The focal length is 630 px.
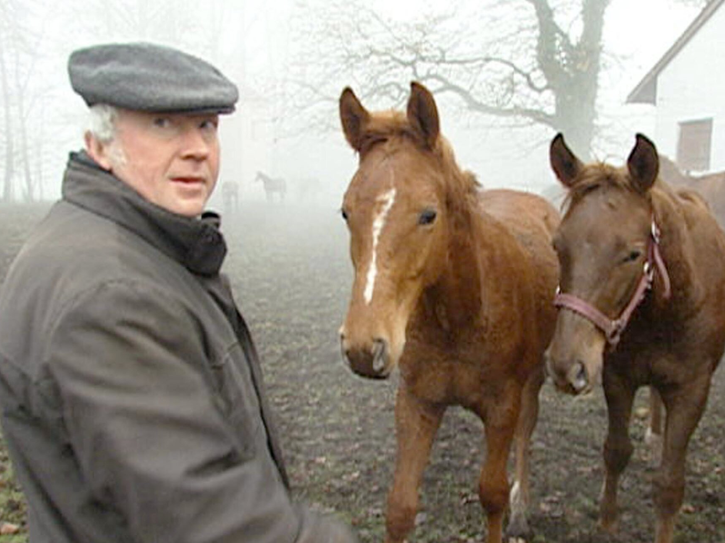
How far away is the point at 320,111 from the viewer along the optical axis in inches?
778

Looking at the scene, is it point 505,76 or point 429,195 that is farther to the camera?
point 505,76

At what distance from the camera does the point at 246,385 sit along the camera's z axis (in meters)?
1.50

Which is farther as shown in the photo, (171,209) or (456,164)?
(456,164)

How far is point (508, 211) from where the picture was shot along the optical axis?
4057mm

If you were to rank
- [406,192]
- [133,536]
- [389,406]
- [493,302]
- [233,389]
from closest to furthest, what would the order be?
[133,536] < [233,389] < [406,192] < [493,302] < [389,406]

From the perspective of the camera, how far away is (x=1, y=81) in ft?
96.3

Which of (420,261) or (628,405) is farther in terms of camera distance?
(628,405)

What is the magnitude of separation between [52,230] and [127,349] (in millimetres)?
386

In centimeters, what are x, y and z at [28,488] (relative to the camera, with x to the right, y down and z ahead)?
(-70, 45, 135)

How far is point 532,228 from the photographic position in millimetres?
3904

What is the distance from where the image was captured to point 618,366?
3.30 m

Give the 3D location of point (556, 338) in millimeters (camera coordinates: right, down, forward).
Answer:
(850, 291, 2698)

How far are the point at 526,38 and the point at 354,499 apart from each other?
17479 millimetres

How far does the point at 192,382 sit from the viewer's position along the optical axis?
1.20m

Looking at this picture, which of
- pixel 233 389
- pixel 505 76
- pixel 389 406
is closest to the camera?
pixel 233 389

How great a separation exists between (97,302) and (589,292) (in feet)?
6.89

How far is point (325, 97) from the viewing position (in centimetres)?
1879

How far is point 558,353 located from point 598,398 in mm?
3457

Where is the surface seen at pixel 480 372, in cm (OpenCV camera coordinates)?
(55, 48, 292)

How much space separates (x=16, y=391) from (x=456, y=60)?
18.5 meters

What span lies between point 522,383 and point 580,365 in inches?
21.9

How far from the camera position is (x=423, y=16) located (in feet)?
58.5
